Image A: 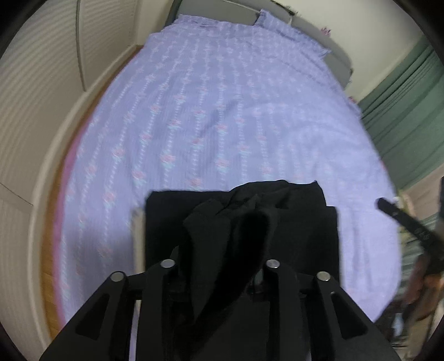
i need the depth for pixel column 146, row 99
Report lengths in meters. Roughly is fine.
0.33
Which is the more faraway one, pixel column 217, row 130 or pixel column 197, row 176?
pixel column 217, row 130
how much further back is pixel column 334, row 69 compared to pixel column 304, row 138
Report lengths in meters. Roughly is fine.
0.63
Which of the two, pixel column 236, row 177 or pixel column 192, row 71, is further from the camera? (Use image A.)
pixel column 192, row 71
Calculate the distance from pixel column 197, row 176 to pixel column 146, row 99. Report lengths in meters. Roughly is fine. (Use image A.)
0.22
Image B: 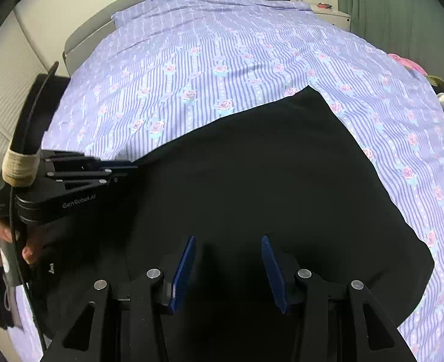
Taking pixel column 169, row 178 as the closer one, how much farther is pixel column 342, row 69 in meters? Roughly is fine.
0.05
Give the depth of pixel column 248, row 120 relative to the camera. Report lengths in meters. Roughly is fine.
0.20
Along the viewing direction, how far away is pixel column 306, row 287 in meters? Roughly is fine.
0.06
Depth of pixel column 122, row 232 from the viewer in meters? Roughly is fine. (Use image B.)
0.17
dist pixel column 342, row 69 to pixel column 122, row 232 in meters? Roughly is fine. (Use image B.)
0.41
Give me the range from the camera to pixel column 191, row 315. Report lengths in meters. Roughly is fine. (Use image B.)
0.12
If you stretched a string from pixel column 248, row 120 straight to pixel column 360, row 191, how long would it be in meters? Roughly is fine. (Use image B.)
0.14
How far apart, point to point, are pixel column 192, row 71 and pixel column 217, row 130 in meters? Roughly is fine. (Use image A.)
0.25
